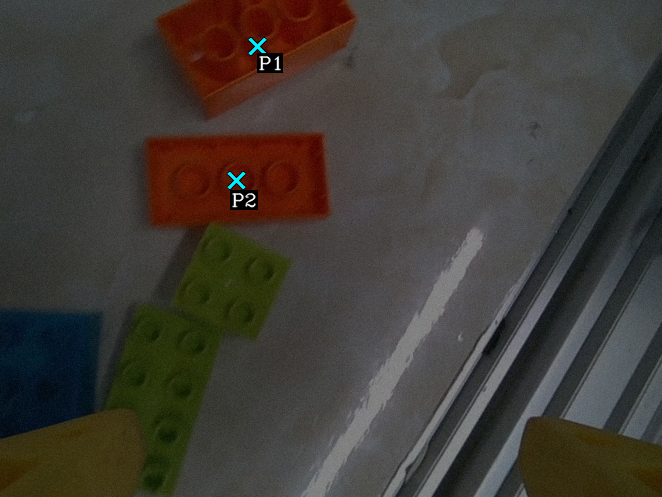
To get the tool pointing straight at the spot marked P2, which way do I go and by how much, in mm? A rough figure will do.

35 to the left, 31 up

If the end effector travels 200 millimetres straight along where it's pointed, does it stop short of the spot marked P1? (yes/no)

no

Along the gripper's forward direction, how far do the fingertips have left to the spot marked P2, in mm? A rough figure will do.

92

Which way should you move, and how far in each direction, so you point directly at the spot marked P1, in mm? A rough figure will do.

27 to the left, 76 up

